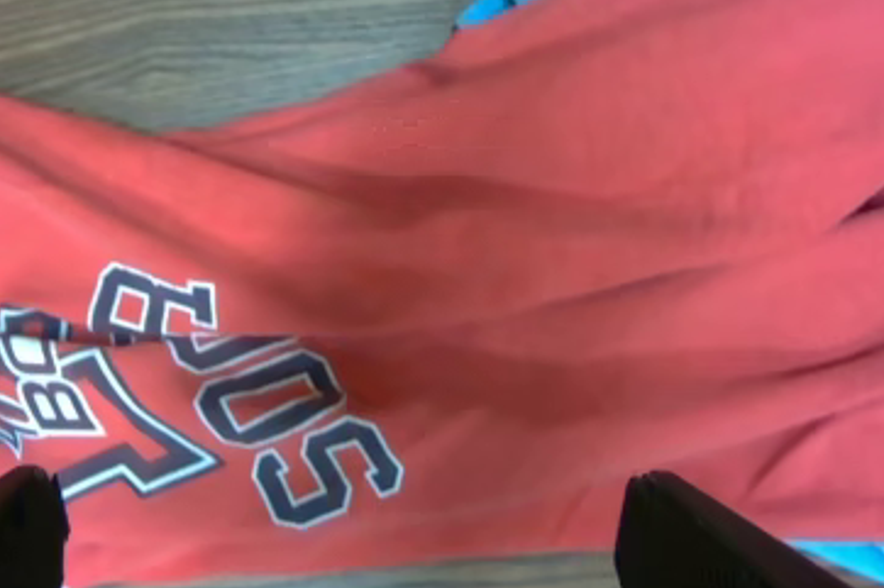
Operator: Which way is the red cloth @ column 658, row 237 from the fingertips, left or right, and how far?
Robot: Right: 4.4 inches
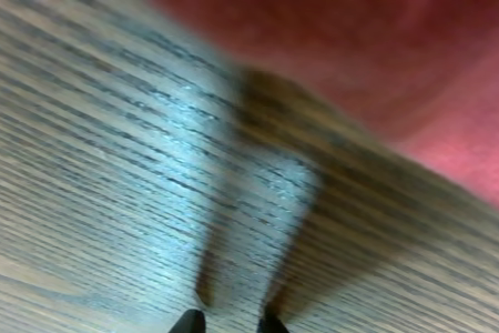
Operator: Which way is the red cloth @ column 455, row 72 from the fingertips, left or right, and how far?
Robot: Right: 1.1 inches
